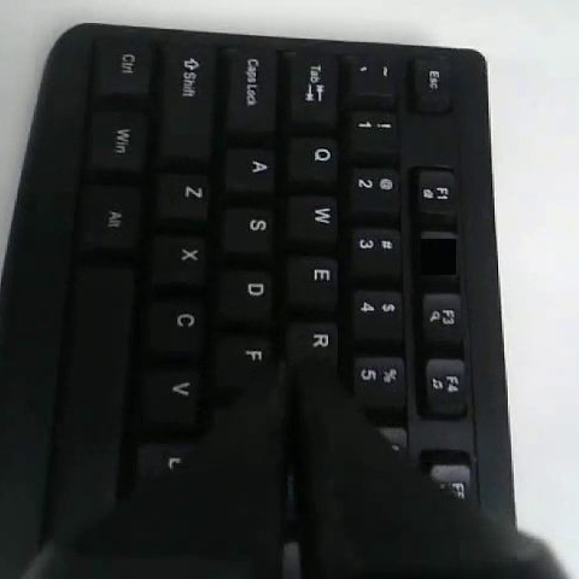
The lateral shift required before the jaws line up with the keyboard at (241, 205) is 0.014 metres to the left.
Going by the hand-eye camera, the hand must shift toward the keyboard up.
The gripper's remaining advance to be level with the keyboard is 0.069 metres.
